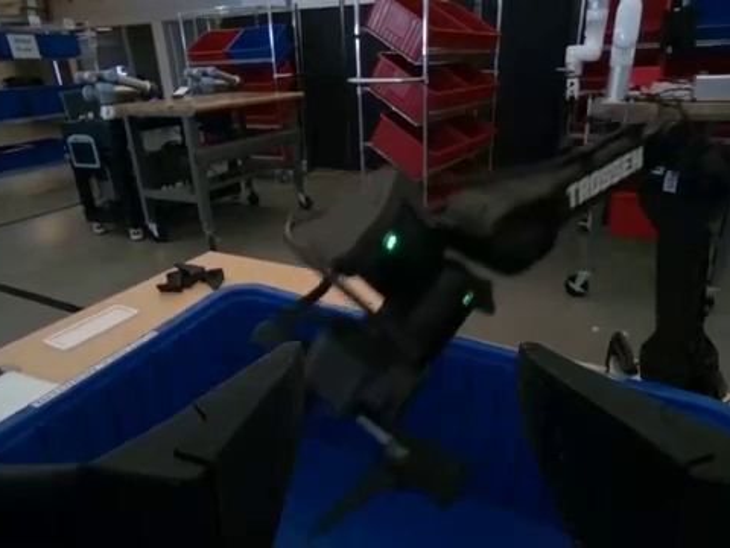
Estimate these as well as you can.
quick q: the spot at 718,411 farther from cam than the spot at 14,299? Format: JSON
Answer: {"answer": false}
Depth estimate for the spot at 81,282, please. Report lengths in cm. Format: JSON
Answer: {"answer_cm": 305}
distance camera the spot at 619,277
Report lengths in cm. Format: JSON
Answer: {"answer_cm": 283}
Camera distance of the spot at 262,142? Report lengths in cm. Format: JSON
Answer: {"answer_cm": 382}
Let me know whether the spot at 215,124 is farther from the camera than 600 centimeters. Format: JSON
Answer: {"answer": false}
